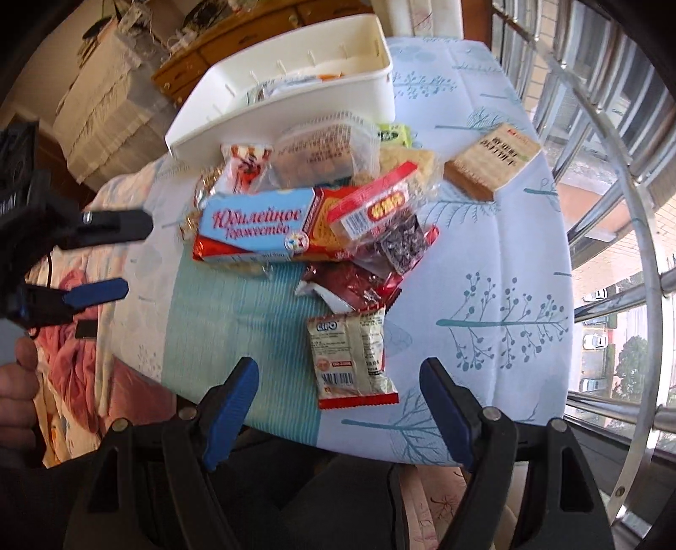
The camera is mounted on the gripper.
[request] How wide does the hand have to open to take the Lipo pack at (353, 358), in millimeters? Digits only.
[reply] 59
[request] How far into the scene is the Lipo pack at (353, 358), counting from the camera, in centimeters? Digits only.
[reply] 19.6
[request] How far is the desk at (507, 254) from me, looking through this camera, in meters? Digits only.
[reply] 0.198
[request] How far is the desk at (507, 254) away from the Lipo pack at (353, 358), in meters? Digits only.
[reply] 0.166
